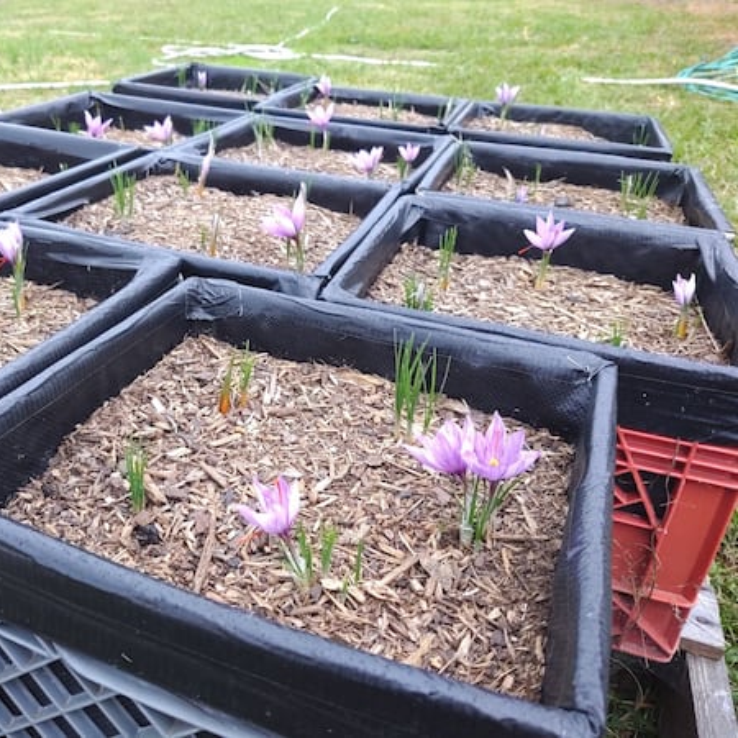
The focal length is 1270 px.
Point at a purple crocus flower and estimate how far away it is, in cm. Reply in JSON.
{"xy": [497, 453], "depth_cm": 76.0}
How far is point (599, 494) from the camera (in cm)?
73.1
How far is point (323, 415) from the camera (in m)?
0.928
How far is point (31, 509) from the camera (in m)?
0.819
